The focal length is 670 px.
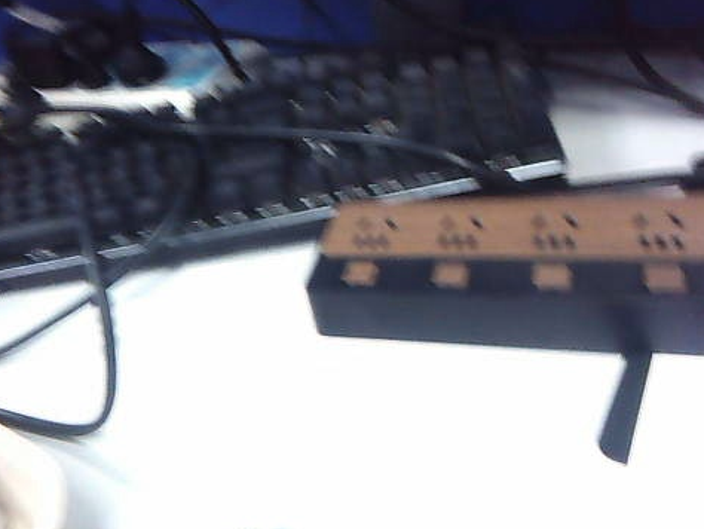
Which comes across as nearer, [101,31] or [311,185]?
[311,185]

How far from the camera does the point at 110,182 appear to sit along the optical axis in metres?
0.411

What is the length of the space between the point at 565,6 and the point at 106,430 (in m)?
0.418

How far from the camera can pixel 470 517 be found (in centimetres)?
24.6

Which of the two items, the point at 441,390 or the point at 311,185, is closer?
the point at 441,390

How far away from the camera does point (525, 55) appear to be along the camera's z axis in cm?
40.1

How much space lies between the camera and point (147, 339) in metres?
0.353

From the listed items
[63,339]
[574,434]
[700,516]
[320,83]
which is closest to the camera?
[700,516]

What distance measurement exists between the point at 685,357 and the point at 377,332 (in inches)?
5.05

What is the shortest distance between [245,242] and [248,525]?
0.174 m

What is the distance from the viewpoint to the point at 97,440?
12.08 inches

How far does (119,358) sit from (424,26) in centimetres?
28.6

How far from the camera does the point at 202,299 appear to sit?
14.57 inches

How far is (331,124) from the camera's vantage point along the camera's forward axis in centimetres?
39.9

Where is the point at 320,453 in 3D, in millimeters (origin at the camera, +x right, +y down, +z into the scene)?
(-13, 79, 279)

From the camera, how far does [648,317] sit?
0.274m

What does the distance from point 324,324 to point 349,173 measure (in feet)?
0.293

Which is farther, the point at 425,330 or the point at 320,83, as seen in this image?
the point at 320,83

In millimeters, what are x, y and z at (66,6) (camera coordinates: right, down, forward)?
(-228, -205, 535)

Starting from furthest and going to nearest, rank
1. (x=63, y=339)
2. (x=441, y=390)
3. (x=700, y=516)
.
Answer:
(x=63, y=339), (x=441, y=390), (x=700, y=516)

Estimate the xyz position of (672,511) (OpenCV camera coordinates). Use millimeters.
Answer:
(108, 84, 233)

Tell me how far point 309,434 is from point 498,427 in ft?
0.257

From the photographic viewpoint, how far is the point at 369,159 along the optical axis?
370 millimetres
